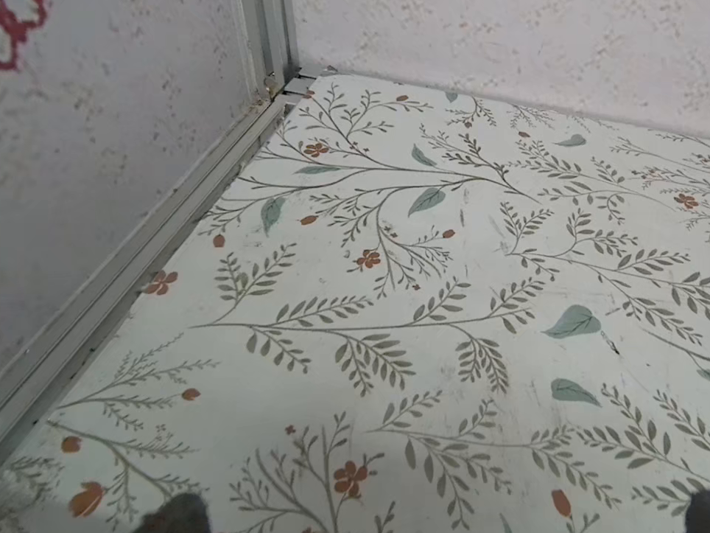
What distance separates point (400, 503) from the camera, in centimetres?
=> 20.0 centimetres
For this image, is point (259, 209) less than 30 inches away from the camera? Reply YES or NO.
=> YES
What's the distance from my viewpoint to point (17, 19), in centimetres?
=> 27.6 centimetres
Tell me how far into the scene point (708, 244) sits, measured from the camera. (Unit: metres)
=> 0.276 metres
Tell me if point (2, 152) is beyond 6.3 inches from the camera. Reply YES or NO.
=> YES
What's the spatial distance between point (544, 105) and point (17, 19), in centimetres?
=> 36.0 centimetres
